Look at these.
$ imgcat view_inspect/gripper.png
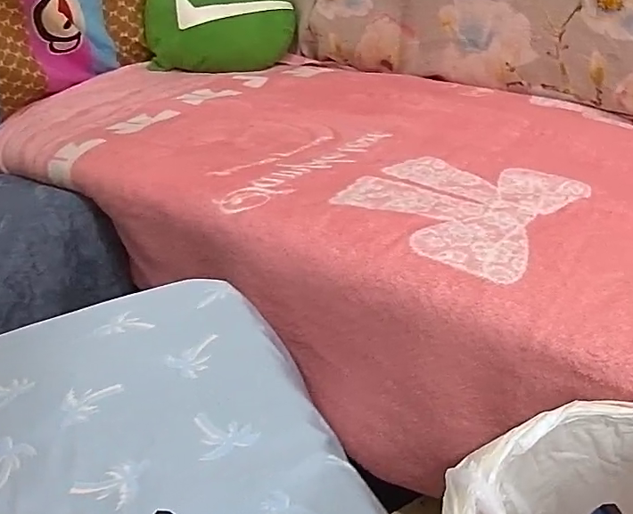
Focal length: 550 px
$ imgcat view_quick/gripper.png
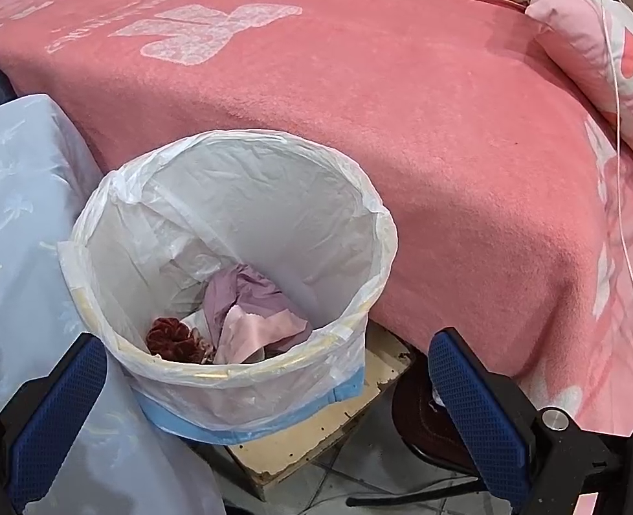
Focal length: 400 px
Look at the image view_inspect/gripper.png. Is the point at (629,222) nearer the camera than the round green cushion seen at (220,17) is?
Yes.

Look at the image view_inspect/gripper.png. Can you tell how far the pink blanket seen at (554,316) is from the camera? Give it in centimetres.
Its depth is about 39.5 centimetres.

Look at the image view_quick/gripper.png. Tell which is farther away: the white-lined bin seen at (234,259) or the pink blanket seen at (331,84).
I'd go with the white-lined bin.

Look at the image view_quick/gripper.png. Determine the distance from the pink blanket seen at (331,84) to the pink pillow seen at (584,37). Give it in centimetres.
Somewhere around 37.1 centimetres.

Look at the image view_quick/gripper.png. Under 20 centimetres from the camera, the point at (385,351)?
No.

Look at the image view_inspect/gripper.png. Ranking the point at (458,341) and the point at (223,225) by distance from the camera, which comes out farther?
The point at (223,225).

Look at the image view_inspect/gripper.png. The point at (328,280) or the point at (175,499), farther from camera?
That's the point at (328,280).

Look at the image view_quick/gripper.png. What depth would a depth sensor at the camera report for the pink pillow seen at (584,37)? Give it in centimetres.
Estimated at 39.2 centimetres.

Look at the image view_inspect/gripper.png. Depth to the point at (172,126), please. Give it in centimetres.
It's 82.5 centimetres away.

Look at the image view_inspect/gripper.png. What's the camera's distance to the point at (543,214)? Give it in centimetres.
Around 53.8 centimetres.

